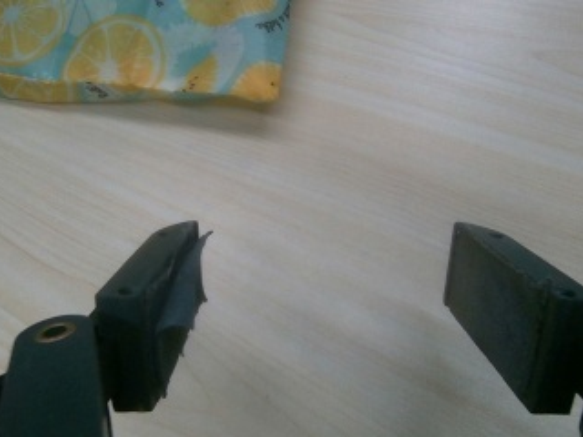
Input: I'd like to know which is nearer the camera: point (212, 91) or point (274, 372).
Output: point (274, 372)
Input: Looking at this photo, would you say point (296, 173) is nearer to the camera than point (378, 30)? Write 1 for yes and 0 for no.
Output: 1
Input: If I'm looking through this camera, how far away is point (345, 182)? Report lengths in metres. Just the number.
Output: 0.155
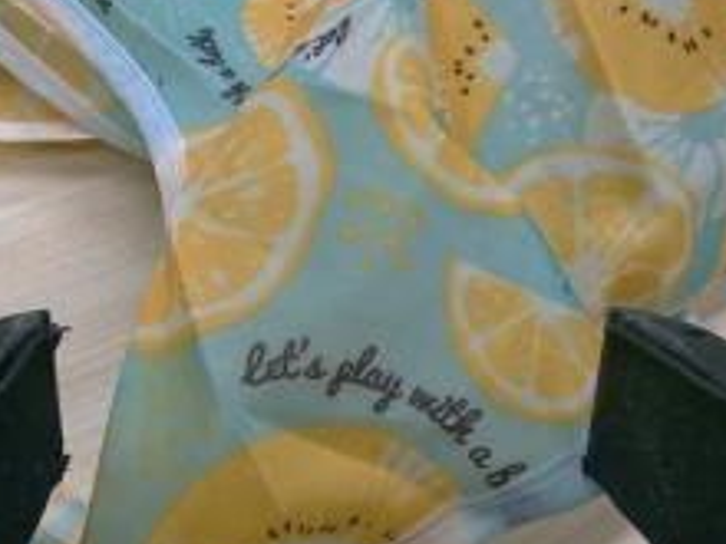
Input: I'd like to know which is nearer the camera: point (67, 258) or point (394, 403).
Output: point (394, 403)
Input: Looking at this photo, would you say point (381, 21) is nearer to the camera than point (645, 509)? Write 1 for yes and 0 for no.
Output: 0
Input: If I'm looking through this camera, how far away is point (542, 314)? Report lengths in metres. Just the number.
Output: 0.107
